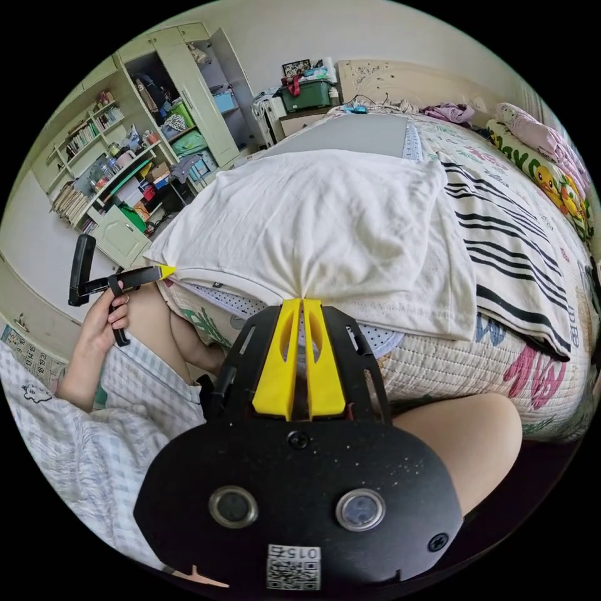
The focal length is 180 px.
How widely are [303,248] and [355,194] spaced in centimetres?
11.6

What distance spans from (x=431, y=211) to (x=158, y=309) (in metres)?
0.568

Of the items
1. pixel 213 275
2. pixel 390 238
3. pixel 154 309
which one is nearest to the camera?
pixel 390 238

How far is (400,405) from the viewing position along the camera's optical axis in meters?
0.213

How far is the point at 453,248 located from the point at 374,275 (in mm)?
116

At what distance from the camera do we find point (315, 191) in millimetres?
235

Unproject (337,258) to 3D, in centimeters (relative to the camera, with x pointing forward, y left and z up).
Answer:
(18.6, -4.0, 5.0)

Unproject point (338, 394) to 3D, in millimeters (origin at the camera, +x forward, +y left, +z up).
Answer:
(63, -15, -35)

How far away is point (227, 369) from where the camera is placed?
0.072 m

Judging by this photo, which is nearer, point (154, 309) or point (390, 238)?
point (390, 238)

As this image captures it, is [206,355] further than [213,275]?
Yes

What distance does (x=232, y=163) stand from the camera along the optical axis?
6.435ft

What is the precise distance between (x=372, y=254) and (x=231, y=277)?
0.176 m

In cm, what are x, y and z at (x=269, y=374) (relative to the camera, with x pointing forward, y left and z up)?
(7.1, 1.3, -2.9)

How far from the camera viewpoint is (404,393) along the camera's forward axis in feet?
0.614

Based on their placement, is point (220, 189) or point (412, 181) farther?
point (220, 189)

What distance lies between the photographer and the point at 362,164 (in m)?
0.246

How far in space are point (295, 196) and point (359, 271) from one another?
167mm

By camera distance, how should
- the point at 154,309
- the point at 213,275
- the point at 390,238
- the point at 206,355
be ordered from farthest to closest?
the point at 206,355 → the point at 154,309 → the point at 213,275 → the point at 390,238

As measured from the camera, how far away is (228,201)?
29.1 centimetres

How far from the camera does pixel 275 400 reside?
0.061 meters

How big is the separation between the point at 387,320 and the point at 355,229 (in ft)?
0.367

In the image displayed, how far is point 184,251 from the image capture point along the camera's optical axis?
0.917ft
